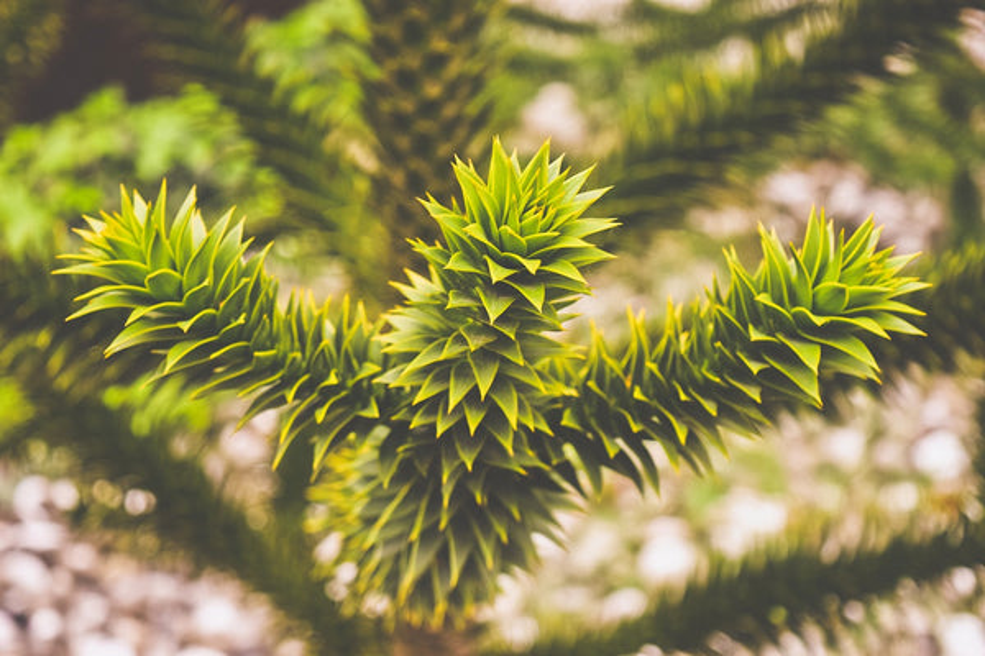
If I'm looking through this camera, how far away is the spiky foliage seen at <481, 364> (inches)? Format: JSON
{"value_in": 13.6}
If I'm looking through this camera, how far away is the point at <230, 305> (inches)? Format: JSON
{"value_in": 14.0}
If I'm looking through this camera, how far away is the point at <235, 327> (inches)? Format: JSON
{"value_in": 14.0}
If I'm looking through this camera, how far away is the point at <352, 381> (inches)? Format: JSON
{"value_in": 14.9}
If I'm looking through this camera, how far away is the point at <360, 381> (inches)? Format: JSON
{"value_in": 15.2}
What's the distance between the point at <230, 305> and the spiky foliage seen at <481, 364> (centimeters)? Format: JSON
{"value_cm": 11.1}
